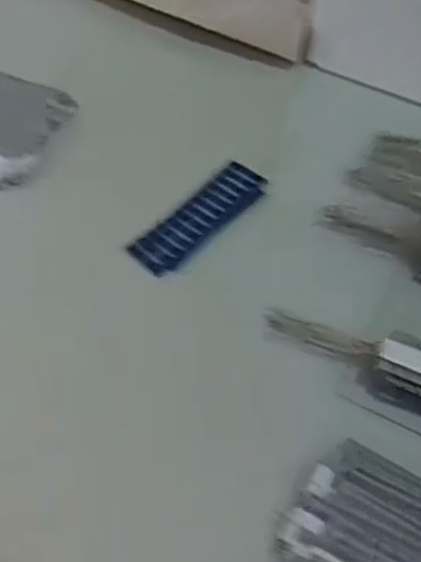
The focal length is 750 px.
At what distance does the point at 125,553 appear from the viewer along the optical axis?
0.545m

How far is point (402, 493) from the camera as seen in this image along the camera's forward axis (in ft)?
1.543

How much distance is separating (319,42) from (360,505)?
16.78 inches

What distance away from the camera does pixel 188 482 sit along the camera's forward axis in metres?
0.550

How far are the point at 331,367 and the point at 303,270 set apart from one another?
0.089 m

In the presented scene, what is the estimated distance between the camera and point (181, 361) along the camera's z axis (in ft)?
1.901

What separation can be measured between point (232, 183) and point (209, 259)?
0.080m

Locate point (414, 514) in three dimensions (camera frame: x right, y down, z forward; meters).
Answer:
(0.128, 0.147, 0.462)

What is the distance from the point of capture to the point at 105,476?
1.867 ft

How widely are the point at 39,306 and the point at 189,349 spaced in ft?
0.437

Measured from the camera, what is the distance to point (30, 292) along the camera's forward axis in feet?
2.014

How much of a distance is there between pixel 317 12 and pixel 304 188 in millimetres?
170

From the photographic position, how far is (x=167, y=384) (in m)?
0.577

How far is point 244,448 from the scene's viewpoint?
1.787 feet

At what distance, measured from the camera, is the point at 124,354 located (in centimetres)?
59.5

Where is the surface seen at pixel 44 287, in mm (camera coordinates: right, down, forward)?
(-137, 6, 616)

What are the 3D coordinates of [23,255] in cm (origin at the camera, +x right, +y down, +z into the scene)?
(-15.5, -2.0, 61.7)

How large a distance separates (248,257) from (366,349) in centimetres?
11.7
